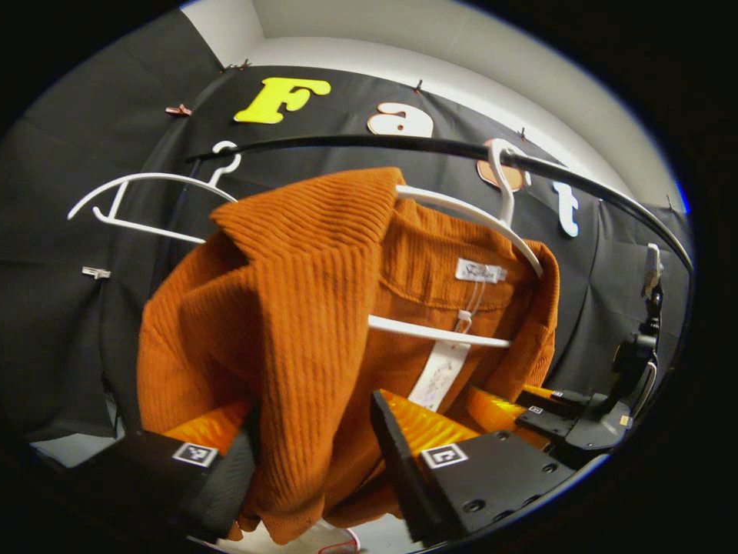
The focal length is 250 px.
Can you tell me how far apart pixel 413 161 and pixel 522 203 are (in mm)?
423

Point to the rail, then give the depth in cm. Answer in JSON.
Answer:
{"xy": [370, 144], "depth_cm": 21.9}

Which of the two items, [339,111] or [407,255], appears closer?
[407,255]

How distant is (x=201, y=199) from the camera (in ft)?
1.966

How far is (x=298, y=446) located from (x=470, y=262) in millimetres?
171

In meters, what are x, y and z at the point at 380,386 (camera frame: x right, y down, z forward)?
(0.012, 0.093, 0.170)

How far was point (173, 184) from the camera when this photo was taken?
584 millimetres

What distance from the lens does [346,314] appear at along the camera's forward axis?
0.092 m

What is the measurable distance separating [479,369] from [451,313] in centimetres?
8.1

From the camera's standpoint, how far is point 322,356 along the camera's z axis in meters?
0.086

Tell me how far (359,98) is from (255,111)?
1.237 ft

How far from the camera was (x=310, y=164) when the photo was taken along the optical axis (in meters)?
0.649

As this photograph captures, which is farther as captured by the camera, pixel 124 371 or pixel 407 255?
pixel 124 371

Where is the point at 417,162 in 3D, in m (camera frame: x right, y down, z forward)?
(0.170, -0.406, 0.697)

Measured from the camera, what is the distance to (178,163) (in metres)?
0.579

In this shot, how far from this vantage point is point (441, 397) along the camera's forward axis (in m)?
0.186

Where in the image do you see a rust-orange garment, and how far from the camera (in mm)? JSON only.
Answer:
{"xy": [294, 322], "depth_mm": 84}

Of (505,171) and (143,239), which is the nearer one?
(143,239)

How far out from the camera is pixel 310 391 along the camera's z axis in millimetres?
82

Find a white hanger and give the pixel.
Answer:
(506, 195)
